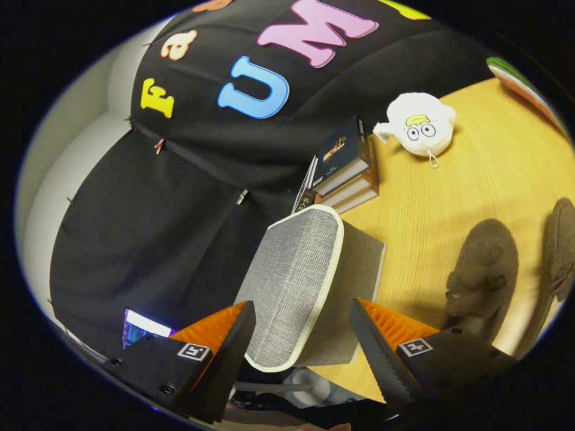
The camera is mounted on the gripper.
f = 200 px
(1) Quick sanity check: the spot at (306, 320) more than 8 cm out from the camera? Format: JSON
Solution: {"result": true}
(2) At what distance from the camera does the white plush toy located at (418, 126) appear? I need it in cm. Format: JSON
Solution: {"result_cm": 28.5}
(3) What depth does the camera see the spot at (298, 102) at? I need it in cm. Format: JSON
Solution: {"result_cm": 67.9}
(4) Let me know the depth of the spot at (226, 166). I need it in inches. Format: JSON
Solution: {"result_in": 47.5}
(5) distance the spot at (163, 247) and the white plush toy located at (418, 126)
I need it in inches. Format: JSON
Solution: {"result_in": 51.5}
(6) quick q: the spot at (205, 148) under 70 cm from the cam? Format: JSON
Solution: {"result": false}
